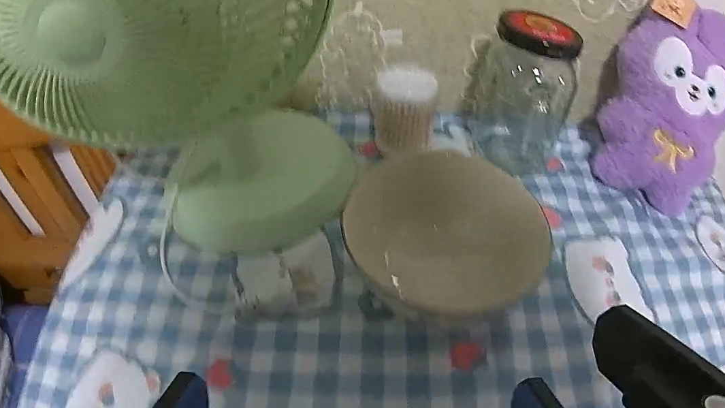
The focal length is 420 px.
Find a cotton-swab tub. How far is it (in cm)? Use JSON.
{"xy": [406, 106], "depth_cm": 32.7}
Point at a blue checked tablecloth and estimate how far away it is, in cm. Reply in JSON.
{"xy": [340, 400], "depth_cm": 24.8}
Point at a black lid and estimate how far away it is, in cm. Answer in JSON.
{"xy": [540, 33], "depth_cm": 26.1}
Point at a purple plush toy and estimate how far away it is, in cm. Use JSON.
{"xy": [666, 106], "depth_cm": 28.1}
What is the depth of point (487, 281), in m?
0.249
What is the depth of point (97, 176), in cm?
43.0
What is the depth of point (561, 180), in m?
0.361
